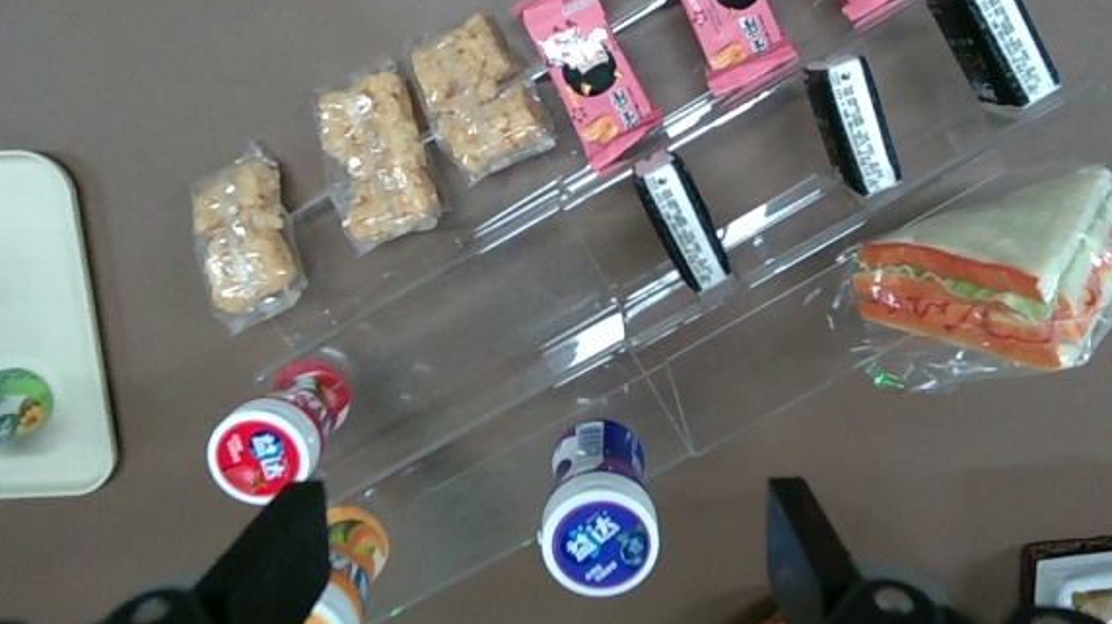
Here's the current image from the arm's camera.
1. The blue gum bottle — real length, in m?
0.092 meters
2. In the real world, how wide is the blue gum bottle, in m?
0.053 meters
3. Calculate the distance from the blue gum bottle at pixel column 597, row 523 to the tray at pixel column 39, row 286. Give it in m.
0.479 meters
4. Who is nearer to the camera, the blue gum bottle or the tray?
the blue gum bottle
